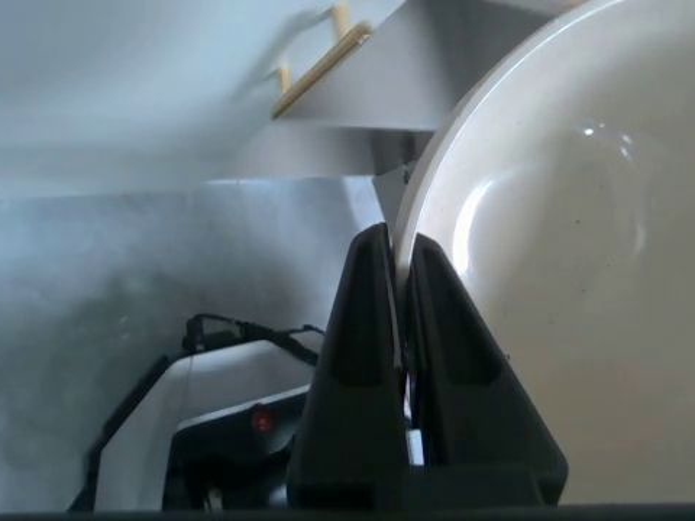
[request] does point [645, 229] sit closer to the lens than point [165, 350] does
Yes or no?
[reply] Yes.
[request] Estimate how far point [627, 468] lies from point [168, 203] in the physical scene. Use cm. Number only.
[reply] 85.3
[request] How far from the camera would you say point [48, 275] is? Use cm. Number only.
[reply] 77.9
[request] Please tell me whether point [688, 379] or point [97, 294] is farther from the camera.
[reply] point [97, 294]
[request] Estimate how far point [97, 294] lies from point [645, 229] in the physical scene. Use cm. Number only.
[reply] 84.6
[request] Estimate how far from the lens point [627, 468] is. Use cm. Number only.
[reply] 14.6
